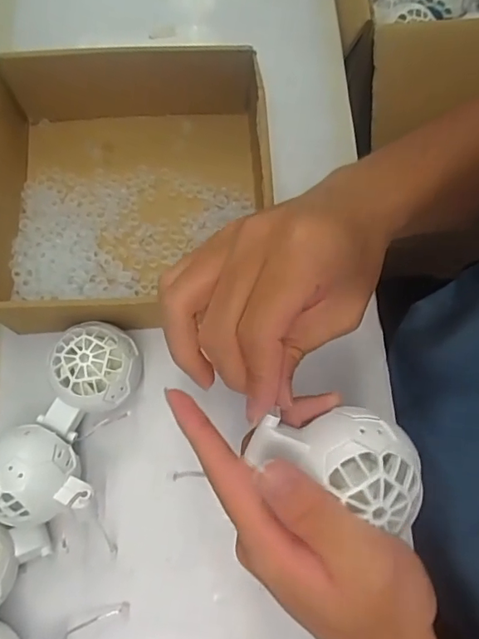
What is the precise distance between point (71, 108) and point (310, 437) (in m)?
0.356

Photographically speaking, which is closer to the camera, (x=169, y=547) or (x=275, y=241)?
(x=275, y=241)

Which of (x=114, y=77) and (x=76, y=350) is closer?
(x=76, y=350)

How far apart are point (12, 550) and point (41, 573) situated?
0.033m

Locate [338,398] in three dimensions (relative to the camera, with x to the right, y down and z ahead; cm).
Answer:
(4.9, 3.9, 25.6)

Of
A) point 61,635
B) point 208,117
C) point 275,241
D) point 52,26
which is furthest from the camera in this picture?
point 52,26

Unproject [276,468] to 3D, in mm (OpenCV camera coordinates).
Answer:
(15, 61, 210)

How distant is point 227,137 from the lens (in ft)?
1.462

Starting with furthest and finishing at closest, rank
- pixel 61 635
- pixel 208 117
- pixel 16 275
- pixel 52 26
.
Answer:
pixel 52 26
pixel 208 117
pixel 16 275
pixel 61 635

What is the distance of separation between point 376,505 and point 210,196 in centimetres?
29.1

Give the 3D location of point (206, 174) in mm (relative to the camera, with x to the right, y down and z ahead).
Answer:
(-28, -122, 433)

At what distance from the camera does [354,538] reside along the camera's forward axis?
0.686 ft

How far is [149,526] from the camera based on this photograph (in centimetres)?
36.6

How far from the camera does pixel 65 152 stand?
1.420ft

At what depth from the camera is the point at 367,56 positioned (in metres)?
0.469

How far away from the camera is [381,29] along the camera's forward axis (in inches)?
17.85

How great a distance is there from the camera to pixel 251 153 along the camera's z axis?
43.9cm

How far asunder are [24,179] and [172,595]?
1.116 ft

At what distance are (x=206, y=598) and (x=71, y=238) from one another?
0.937ft

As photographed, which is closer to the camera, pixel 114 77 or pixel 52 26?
pixel 114 77

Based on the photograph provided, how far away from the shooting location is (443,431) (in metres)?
0.367

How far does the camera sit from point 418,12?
54.2cm

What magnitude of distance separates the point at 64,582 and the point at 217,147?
0.353 meters
